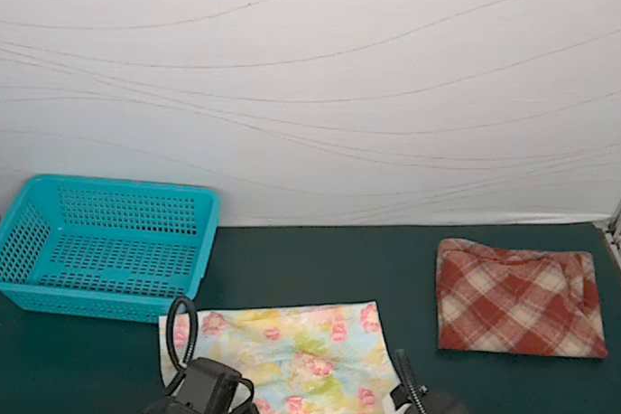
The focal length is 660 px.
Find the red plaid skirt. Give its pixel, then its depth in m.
(515, 302), 1.099 m
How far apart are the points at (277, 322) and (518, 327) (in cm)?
38.9
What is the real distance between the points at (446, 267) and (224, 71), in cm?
48.9
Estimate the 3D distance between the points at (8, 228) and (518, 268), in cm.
86.8
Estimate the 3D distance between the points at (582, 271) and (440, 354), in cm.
31.9
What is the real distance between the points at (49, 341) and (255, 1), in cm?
64.3
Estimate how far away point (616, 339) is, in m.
1.09
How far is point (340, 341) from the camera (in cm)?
106.4
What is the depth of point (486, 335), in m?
1.05
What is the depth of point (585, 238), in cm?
125.5
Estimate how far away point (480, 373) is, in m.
1.05
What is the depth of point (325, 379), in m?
1.00
